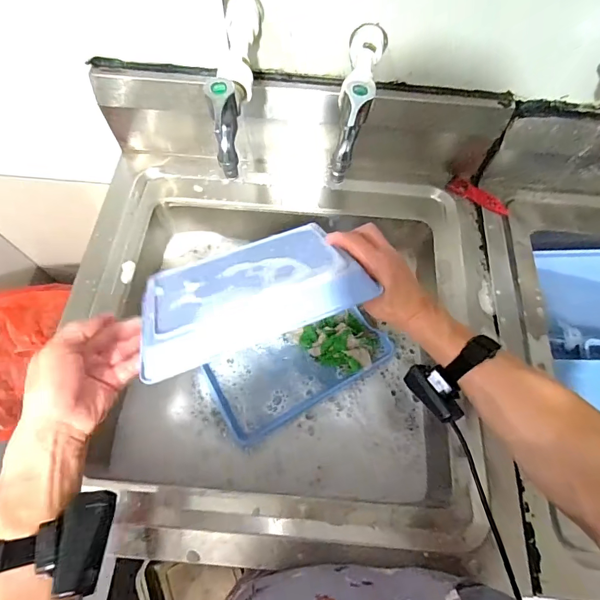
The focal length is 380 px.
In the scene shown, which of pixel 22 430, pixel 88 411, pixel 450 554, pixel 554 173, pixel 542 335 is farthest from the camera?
pixel 554 173

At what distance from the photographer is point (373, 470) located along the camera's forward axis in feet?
1.835

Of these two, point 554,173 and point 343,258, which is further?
point 554,173

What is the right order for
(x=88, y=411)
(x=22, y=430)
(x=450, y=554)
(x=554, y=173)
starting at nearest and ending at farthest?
(x=22, y=430)
(x=88, y=411)
(x=450, y=554)
(x=554, y=173)

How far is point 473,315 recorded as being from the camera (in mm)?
543

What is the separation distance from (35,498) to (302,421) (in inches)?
13.69

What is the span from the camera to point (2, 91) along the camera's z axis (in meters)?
0.956

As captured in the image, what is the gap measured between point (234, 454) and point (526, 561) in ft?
1.242

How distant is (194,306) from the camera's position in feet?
1.440

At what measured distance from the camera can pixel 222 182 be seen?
654 mm

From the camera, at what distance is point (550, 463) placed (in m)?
0.337

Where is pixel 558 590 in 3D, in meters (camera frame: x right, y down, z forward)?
(0.274, 0.309, 0.406)

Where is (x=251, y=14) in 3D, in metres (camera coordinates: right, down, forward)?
(-0.057, -0.338, 0.452)

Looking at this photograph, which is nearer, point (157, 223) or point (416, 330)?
point (416, 330)

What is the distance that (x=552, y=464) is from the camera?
336 mm

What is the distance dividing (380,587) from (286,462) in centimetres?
26.0

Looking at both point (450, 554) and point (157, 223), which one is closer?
point (450, 554)

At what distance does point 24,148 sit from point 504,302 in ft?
4.014

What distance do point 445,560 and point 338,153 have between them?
17.90 inches

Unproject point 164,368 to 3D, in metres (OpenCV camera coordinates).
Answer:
(-0.145, 0.073, 0.409)

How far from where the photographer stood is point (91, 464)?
20.67 inches

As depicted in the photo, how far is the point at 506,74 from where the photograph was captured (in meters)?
0.559

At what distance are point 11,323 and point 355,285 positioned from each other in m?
0.738
